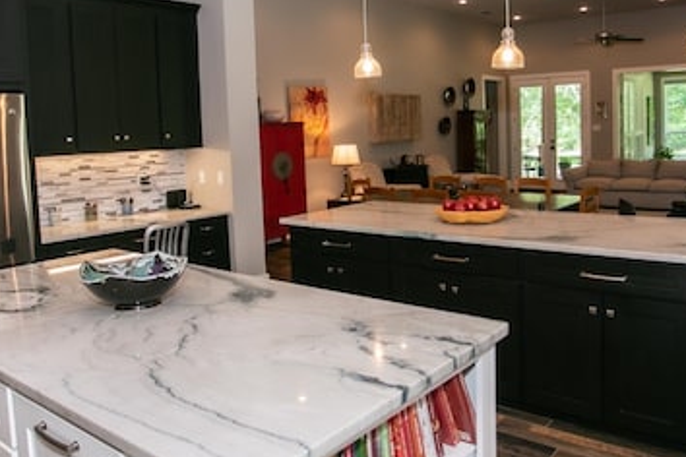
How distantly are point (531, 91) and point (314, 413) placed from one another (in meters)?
11.2

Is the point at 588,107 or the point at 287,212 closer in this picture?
the point at 287,212

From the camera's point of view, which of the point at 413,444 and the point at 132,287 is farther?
the point at 132,287

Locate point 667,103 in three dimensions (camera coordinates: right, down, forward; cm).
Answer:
(596, -229, 1055)

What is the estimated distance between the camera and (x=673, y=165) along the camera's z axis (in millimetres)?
8790

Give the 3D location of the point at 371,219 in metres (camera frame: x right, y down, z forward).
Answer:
(0.18, -0.06, 3.73)

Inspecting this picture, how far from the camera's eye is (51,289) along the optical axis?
2.44 metres

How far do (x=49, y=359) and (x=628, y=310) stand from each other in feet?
7.29

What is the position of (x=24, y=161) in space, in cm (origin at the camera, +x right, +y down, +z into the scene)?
(-196, -43, 401)

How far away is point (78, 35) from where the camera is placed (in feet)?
14.9

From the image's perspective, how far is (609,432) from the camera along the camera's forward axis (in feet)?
9.41

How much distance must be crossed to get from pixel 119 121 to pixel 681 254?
4.03m

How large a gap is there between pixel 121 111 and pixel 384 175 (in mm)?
4641

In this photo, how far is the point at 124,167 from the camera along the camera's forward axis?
17.1 feet

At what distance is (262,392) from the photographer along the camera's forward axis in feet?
4.56

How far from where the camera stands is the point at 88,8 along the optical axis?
4.56m

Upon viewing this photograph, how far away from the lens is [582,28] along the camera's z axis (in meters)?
10.6

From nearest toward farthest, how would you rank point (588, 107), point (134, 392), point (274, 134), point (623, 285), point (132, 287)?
point (134, 392)
point (132, 287)
point (623, 285)
point (274, 134)
point (588, 107)

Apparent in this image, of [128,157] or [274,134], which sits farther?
[274,134]

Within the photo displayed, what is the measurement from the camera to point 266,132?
22.7ft

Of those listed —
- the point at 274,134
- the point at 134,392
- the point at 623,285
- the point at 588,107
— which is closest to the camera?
the point at 134,392

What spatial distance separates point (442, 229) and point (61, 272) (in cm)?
180

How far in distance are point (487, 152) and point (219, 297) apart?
9.85 metres
